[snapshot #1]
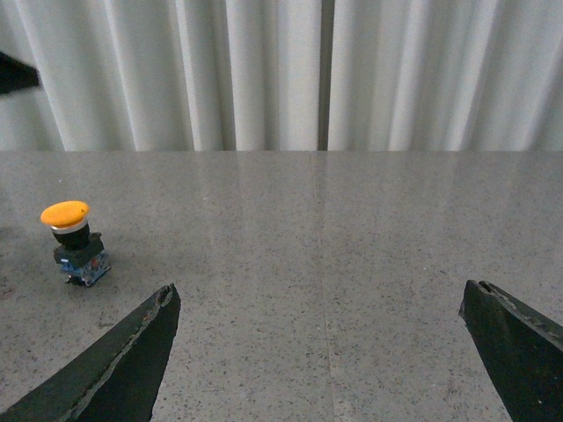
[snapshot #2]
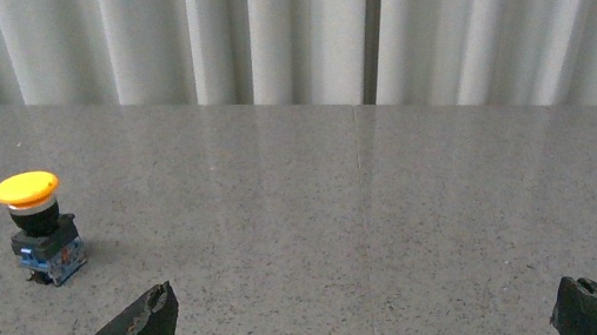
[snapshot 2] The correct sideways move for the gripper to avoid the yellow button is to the right.
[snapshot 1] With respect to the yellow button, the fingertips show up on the right side of the frame.
